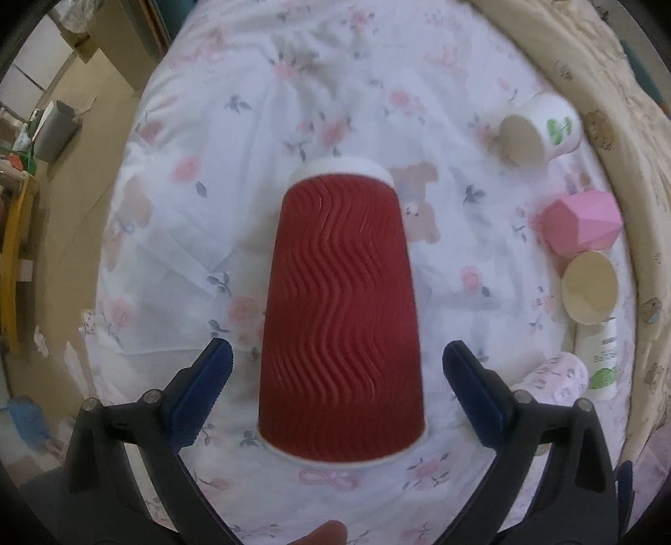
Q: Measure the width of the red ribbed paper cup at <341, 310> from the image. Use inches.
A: roughly 2.5 in
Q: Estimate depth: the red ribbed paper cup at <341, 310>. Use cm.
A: roughly 9.1 cm
